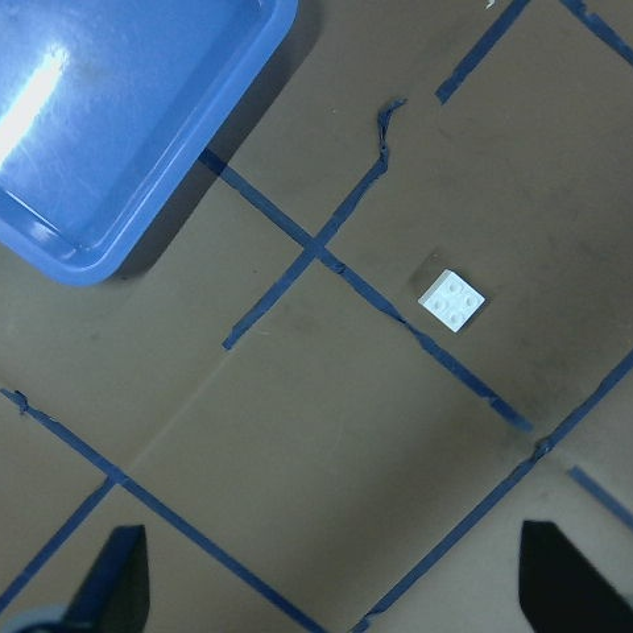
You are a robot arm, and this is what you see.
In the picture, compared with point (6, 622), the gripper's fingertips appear higher.
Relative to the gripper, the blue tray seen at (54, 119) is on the left.
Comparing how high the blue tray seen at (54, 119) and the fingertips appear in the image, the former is higher.
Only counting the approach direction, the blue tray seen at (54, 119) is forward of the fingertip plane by 30 cm.
